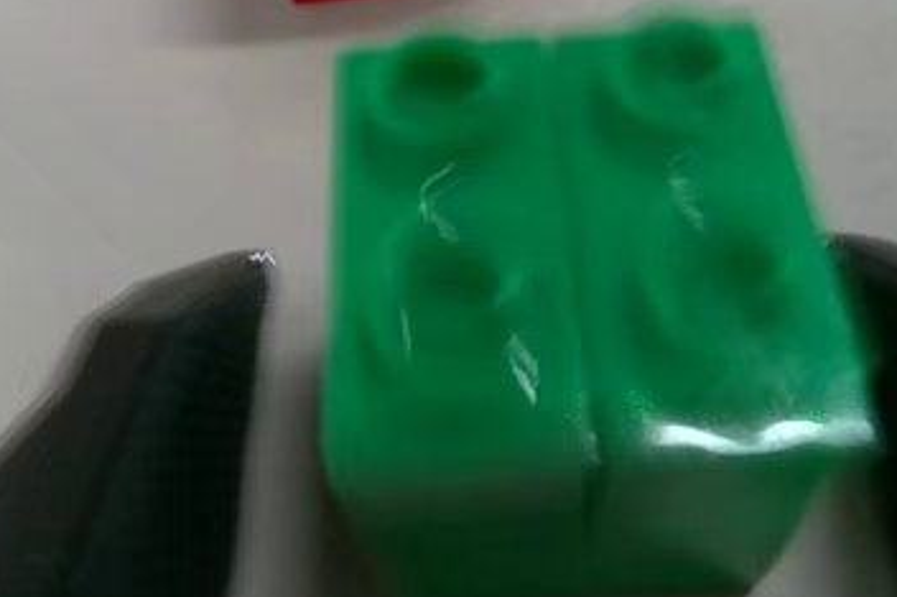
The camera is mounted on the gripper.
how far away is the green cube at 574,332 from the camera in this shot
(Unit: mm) 69
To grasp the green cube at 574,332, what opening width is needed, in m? 0.037
